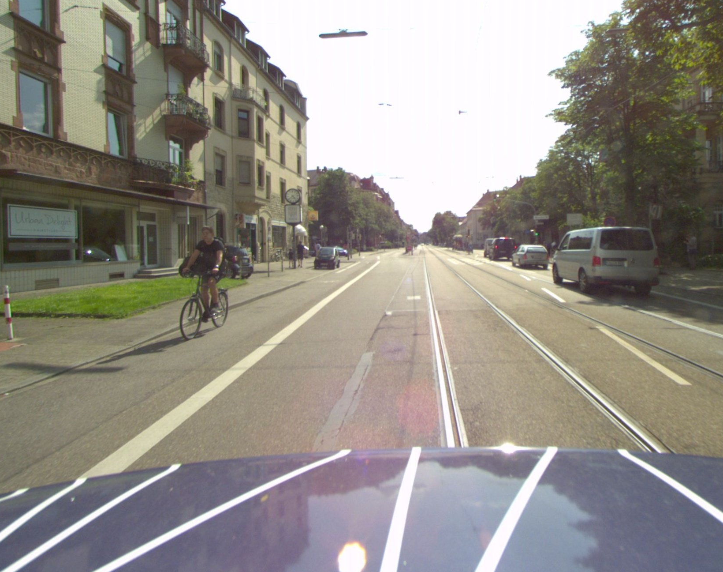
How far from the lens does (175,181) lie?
21.0m

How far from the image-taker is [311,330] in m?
8.41

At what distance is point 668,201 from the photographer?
22675 mm

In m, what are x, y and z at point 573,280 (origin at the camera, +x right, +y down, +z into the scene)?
(6.73, -0.15, 11.86)

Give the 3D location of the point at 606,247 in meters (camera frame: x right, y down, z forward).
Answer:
(8.04, -1.21, 12.02)

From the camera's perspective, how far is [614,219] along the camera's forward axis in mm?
22129

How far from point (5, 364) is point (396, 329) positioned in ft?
19.7

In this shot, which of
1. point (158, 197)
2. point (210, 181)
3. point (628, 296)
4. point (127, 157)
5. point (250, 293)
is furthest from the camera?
point (210, 181)

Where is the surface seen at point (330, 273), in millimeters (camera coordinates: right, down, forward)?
(-1663, -871, 25775)

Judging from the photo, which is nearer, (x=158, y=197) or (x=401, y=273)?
(x=158, y=197)

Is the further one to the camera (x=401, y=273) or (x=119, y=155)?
(x=401, y=273)

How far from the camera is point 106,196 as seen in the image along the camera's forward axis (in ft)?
55.7

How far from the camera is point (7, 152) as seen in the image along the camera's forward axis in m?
13.3

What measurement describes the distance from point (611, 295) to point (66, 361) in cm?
1268

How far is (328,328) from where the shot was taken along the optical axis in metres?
8.53

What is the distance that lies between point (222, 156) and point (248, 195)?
10.0 feet

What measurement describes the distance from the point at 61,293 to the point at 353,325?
1127cm

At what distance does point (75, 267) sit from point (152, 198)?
4.07 m

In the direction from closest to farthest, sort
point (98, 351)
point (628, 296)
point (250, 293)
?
point (98, 351) → point (628, 296) → point (250, 293)

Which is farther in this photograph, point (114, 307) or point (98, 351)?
point (114, 307)

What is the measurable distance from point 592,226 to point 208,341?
3290 cm

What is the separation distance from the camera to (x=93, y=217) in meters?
21.8

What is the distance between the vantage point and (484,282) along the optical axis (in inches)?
616
